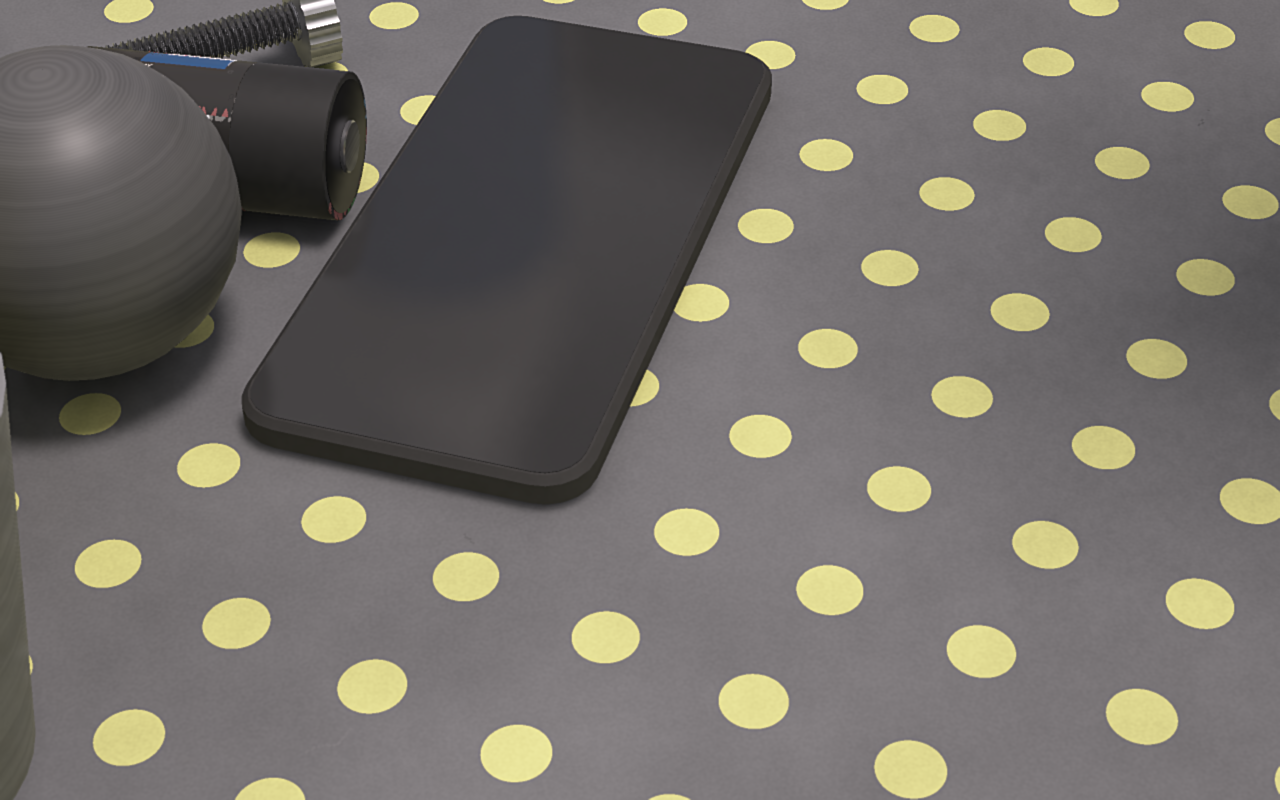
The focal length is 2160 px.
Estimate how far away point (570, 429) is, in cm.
42.2
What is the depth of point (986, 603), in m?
0.399
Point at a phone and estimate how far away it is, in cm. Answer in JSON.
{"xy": [515, 262], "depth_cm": 46.1}
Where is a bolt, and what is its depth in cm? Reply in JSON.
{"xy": [256, 32], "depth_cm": 51.8}
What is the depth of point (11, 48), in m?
0.538
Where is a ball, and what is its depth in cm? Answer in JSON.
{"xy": [106, 213], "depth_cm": 40.3}
